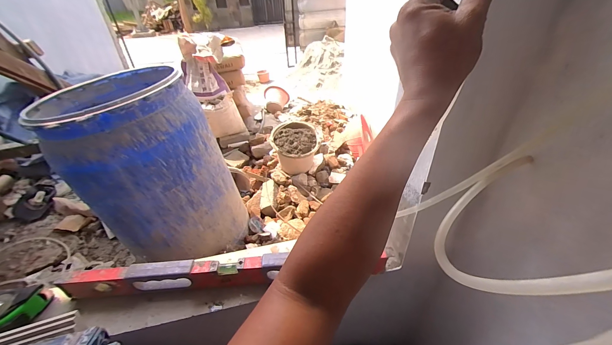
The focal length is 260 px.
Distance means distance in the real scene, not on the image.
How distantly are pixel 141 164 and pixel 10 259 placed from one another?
953 mm

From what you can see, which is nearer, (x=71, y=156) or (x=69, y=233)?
(x=71, y=156)

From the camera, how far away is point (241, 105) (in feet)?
6.436

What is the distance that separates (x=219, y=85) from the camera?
5.684ft

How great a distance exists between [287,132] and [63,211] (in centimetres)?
122.7

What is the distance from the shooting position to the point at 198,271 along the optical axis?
0.456 m

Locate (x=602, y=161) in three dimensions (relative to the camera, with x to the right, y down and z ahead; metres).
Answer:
(0.300, -0.012, 0.266)

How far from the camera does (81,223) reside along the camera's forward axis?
124.5 centimetres

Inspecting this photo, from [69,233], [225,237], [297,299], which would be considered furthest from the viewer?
[69,233]

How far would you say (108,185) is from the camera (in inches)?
28.26

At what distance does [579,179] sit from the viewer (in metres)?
0.289

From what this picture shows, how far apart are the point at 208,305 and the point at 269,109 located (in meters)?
2.099

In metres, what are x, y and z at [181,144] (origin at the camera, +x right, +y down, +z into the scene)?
(-0.376, -0.084, 0.794)

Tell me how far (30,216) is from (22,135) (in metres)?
0.391

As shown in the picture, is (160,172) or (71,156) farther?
(160,172)

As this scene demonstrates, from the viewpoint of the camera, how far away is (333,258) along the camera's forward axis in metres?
0.254

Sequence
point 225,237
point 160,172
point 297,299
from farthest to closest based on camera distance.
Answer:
point 225,237 → point 160,172 → point 297,299

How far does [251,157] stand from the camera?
70.66 inches

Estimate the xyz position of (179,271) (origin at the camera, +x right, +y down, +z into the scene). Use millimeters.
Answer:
(-215, 169, 446)

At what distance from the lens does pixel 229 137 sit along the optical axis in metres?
1.869

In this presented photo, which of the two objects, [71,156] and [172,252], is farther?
[172,252]

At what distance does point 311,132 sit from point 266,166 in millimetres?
380

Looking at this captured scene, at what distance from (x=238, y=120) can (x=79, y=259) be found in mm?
1164
